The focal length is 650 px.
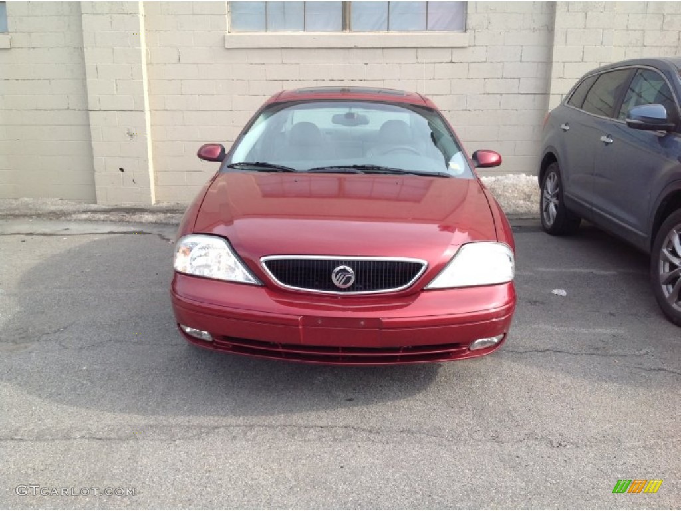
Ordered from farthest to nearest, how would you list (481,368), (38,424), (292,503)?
(481,368)
(38,424)
(292,503)

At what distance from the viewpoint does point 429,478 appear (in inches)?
109

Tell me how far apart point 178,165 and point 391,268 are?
6124 millimetres

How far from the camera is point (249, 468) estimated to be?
2.83 metres

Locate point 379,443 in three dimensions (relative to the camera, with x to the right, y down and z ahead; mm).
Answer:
(182, 880, 3033)

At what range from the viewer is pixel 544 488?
2713mm

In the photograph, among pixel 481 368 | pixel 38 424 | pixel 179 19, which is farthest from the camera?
pixel 179 19

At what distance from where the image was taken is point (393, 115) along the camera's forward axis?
475 cm

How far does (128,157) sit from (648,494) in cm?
740

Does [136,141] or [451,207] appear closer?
[451,207]

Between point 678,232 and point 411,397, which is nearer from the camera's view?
point 411,397

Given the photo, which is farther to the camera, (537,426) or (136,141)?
(136,141)

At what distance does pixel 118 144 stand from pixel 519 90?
5.30 m

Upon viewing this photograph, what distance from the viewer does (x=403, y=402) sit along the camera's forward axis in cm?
341

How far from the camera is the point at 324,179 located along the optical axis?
3.98 meters

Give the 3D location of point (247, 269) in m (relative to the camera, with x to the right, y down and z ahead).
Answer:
(-0.47, 0.07, 3.25)

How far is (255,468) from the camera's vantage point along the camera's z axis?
284cm

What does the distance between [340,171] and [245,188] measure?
646mm

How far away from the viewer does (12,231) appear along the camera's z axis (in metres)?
7.20

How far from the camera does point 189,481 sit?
8.96ft

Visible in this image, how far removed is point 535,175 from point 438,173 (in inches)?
198

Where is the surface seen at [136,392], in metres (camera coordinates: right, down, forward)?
(-1.10, 0.74, 3.50)

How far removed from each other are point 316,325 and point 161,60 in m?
6.41
